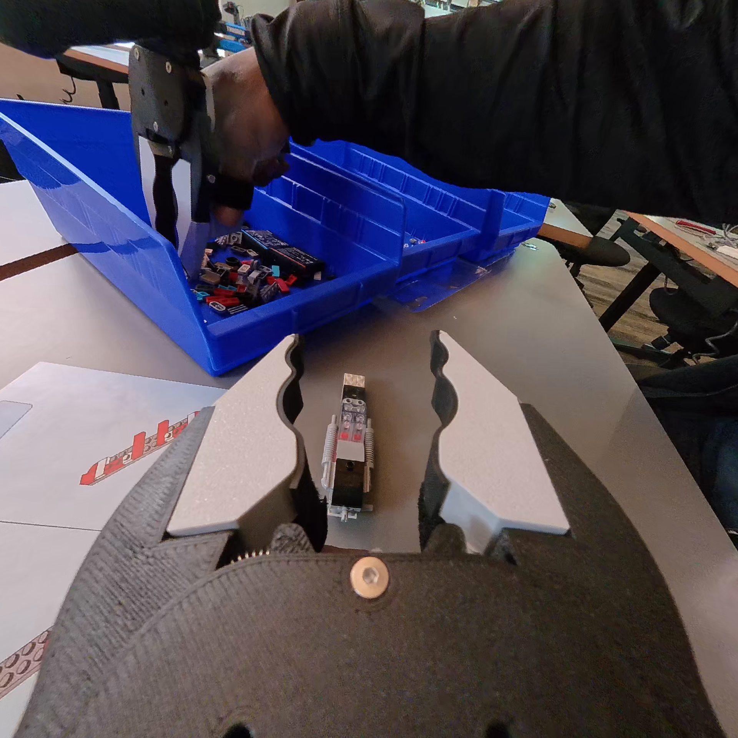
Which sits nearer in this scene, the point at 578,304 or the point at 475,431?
the point at 475,431

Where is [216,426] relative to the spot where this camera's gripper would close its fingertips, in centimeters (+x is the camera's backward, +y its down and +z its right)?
(6.8, 3.2, -4.2)

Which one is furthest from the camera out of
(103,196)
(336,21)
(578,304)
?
(578,304)

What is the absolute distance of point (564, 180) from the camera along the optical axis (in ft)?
0.804

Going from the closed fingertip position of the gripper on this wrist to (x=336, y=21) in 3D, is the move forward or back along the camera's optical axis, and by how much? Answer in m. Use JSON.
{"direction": "forward", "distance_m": 0.058}

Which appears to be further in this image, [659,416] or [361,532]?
[659,416]

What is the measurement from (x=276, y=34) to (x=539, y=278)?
1.523ft

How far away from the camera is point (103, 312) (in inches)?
9.65

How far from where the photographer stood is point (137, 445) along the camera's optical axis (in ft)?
0.576

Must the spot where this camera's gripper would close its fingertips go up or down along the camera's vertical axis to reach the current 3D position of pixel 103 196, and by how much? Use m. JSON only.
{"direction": "up", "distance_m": 0.077}

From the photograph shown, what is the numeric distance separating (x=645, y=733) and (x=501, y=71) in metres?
0.302

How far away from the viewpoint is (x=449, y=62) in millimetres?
212

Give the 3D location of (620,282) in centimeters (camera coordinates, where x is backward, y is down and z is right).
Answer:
(-298.2, -83.5, 242.3)

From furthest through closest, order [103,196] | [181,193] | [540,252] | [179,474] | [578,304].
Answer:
1. [540,252]
2. [578,304]
3. [181,193]
4. [103,196]
5. [179,474]

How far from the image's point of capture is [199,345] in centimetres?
19.8

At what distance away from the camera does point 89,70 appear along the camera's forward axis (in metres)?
1.583

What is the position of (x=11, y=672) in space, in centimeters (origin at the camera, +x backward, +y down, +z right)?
(-10.9, 10.6, -12.5)

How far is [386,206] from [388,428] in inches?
8.11

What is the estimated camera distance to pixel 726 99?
0.595 ft

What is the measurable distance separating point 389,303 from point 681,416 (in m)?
0.314

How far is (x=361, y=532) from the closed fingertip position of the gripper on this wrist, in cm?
10.6

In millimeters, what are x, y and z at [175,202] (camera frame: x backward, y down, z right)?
(-251, -135, -157)

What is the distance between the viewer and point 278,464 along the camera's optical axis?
74 mm

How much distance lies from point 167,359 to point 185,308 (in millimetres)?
72

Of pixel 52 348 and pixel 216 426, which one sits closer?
pixel 216 426

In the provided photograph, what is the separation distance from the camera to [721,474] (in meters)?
0.249

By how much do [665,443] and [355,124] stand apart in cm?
38.1
